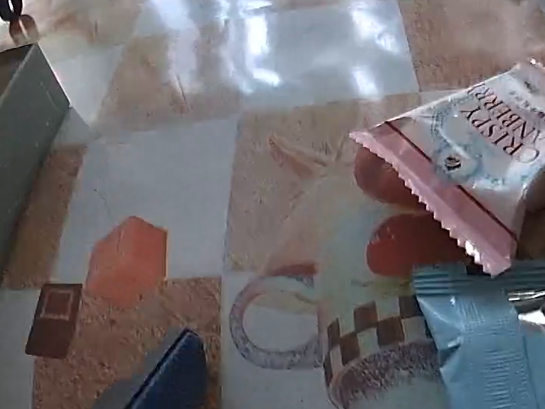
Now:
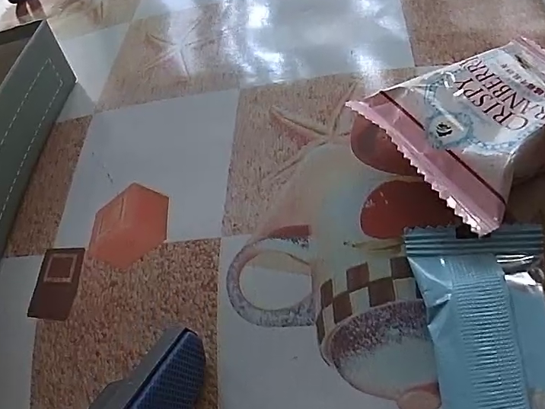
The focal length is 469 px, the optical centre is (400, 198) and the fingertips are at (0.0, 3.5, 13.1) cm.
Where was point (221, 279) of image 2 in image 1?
[223, 319]
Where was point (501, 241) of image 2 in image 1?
[513, 278]
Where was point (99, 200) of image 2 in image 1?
[96, 233]
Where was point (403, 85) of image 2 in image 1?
[408, 114]
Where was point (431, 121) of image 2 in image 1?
[439, 154]
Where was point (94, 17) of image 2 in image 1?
[88, 36]
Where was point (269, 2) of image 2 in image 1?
[268, 23]
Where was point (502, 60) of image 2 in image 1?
[511, 86]
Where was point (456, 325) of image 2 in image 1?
[469, 368]
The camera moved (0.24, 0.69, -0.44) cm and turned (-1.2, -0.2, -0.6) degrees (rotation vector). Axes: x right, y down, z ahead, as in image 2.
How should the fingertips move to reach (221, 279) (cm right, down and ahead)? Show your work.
Match in image 1: (223, 319)
Lens distortion: too large to triangulate
Depth by eye ≈ 12.1 cm
Right of the camera ≈ -4.9 cm
Down from the camera ≈ 2.2 cm
Offset = (right, down, depth) - fingertips = (-4.9, 2.2, 12.1) - (0.0, 3.5, 13.1) = (-4.9, -1.3, -1.0) cm
Between the fingers? maybe
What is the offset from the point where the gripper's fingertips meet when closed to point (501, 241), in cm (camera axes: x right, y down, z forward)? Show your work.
Match in image 1: (513, 278)
Lens distortion: small
Corrected for the turn = (513, 278) rotated by (1.2, 0.2, 0.6) degrees = (514, 269)
Parallax in y = 269 - 241 = 28 px
Pixels from centre = 269 - 198 = 71 px
Depth = (focal length · move down - pixels from centre · move ahead) / parallax = (469 · 0.69 - 71 · (-0.44)) / 28 = (323.61 - (-31.24)) / 28 = 354.85 / 28 = 12.7 cm
Right of the camera = (x - centre x) · depth / focal length = (501 - 400) · 12.7 / 469 = 2.7 cm
Down from the camera = (y - centre y) · depth / focal length = (241 - 198) · 12.7 / 469 = 1.2 cm
Offset = (right, down, depth) - fingertips = (2.7, 1.2, 12.7) - (0.0, 3.5, 13.1) = (2.7, -2.3, -0.4) cm
Between the fingers? no
